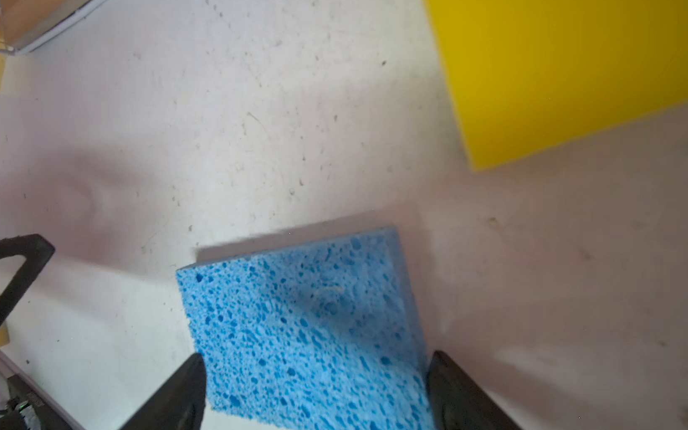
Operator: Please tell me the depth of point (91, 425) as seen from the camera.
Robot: Roughly 265 millimetres from the viewpoint.
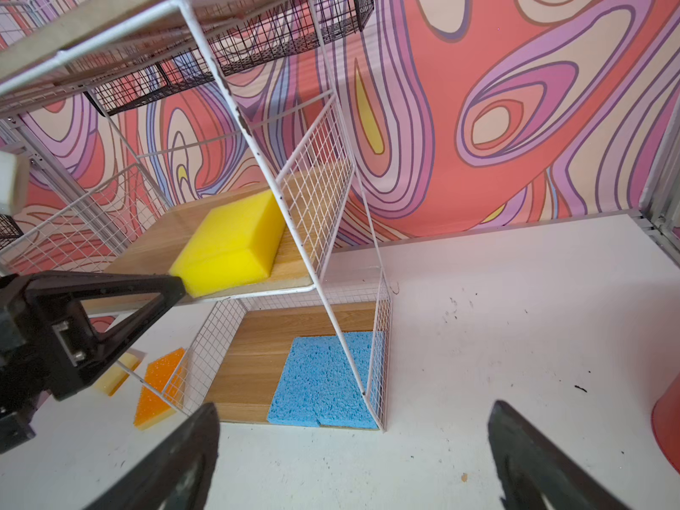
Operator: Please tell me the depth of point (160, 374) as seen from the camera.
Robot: Roughly 523 millimetres from the viewpoint.
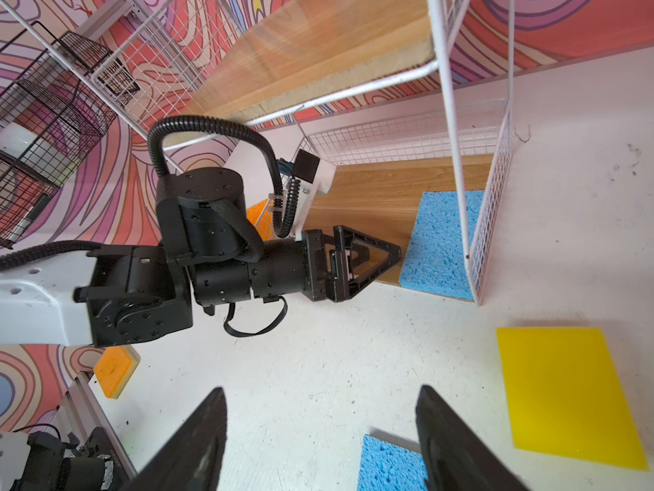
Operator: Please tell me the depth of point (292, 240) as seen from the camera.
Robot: Roughly 281 millimetres from the viewpoint.
